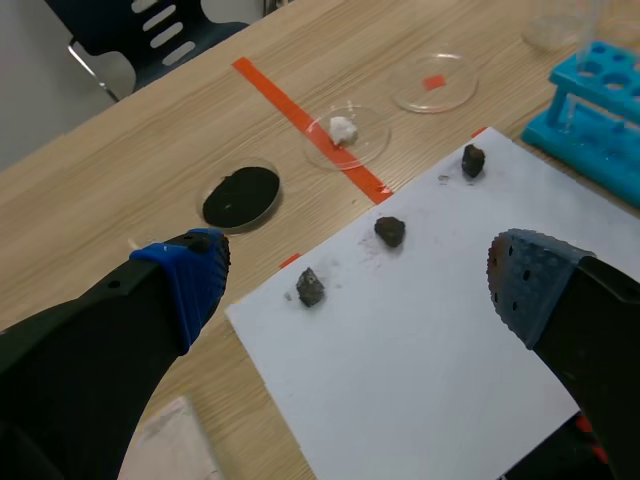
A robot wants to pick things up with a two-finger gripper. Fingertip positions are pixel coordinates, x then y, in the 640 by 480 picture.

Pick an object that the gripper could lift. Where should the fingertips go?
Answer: [[321, 140], [366, 128]]

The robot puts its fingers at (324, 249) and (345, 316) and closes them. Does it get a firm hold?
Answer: No

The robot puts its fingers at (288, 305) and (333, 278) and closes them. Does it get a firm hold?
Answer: Yes

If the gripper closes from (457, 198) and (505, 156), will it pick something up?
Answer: No

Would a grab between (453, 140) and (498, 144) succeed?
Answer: No

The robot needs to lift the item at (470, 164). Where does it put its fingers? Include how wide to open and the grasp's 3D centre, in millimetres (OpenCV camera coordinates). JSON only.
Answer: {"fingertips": [[448, 164], [496, 168]], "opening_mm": 40, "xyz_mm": [132, -72, 347]}

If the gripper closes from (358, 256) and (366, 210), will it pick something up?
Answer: No

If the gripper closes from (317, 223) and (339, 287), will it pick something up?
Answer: No

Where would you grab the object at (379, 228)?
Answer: [[363, 238], [419, 230]]

